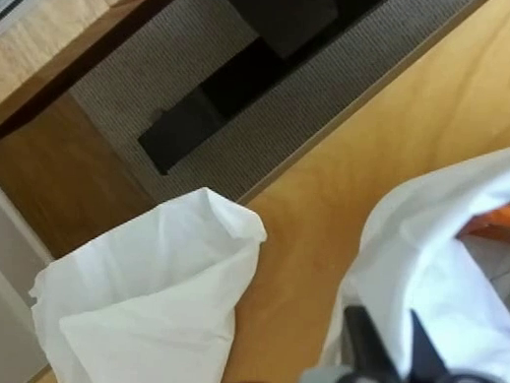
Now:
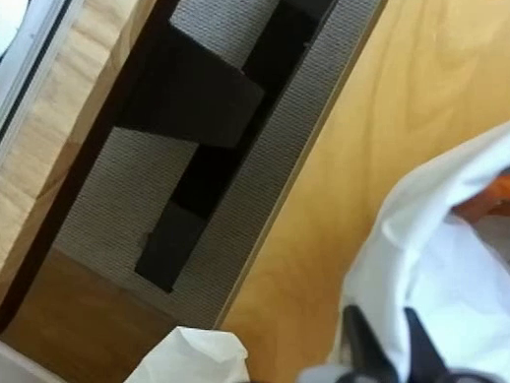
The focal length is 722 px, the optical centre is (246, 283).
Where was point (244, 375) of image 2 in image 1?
[254, 258]
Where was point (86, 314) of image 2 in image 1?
[70, 164]
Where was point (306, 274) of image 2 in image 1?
[351, 186]
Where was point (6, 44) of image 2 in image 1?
out of view
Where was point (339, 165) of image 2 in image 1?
[428, 94]
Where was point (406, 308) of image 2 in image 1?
moved
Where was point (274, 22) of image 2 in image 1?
out of view
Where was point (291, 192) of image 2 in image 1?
[371, 102]
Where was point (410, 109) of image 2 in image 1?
out of view
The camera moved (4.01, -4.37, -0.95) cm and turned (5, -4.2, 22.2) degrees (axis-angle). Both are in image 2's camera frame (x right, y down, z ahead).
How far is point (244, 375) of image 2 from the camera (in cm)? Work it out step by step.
Same point in image 1: (254, 258)
Lens distortion: small
Corrected for the turn = (254, 258) rotated by (-5, 4.2, -22.2) degrees = (308, 308)
Parallax in y = 308 - 375 = -67 px
Pixels from centre = 308 - 283 = 25 px
Depth = (focal length * move down - pixels from centre * move ahead) / parallax = (722 * (-4.37) - 25 * (-0.95)) / (-67) = (-3155.14 - (-23.75)) / (-67) = -3131.39 / (-67) = 46.7 cm
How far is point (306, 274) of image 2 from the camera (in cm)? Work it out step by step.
Same point in image 1: (351, 186)
Lens distortion: small
Corrected for the turn = (351, 186) rotated by (-5, 4.2, -22.2) degrees = (370, 205)
Parallax in y = 205 - 274 = -69 px
Pixels from centre = 205 - 283 = -78 px
Depth = (focal length * move down - pixels from centre * move ahead) / parallax = (722 * (-4.37) - (-78) * (-0.95)) / (-69) = (-3155.14 - 74.1) / (-69) = -3229.24 / (-69) = 46.8 cm
